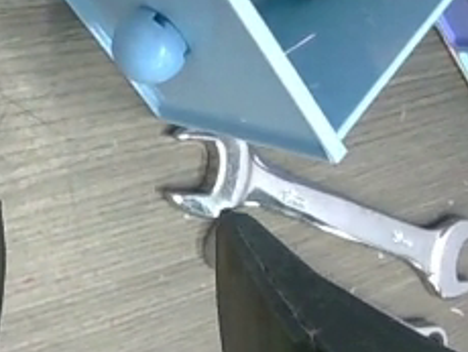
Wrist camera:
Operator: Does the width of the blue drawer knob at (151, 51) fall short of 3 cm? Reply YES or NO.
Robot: YES
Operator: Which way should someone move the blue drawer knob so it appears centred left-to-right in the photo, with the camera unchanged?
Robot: right
